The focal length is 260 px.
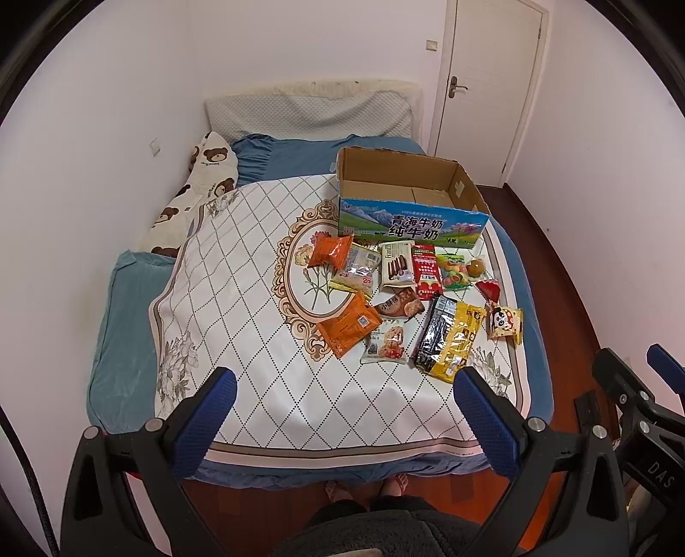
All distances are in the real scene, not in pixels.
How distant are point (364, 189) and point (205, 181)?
43.10 inches

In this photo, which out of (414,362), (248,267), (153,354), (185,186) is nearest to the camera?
(414,362)

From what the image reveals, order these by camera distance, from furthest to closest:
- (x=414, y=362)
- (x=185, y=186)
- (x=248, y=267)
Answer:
(x=185, y=186) → (x=248, y=267) → (x=414, y=362)

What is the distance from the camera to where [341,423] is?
31.9cm

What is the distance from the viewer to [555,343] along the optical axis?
1.23m

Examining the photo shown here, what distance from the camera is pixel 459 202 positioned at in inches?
22.53

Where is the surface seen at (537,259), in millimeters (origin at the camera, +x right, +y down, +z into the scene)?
(1497, -238, 1624)

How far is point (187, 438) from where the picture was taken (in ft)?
0.24

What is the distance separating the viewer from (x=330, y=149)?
151.3cm

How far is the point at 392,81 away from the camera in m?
1.35

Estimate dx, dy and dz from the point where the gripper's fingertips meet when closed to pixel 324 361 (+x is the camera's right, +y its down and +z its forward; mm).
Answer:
(-25, 61, 217)

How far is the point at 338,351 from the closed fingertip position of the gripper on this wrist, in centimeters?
22.9

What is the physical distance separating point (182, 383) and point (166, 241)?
0.92 m

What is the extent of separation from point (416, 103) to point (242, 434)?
2.01 m

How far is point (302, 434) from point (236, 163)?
5.186 ft

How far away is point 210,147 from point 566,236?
2.60 metres

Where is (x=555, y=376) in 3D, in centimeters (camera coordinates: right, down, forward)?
(123.5, 50.0, 110.5)

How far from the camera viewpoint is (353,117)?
153.0 cm

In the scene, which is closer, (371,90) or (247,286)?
(247,286)

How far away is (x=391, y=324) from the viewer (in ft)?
1.18

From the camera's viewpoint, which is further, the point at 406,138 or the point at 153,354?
the point at 406,138

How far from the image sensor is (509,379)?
33.5 cm

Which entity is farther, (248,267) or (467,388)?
(248,267)

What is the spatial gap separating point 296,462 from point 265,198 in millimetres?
499

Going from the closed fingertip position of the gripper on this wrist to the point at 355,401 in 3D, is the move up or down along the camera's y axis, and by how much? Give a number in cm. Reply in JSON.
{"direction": "down", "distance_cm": 11.0}

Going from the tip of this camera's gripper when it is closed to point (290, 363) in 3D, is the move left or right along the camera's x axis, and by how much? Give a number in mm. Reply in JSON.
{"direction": "left", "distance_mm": 72}

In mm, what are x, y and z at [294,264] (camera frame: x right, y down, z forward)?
(-80, -44, 427)
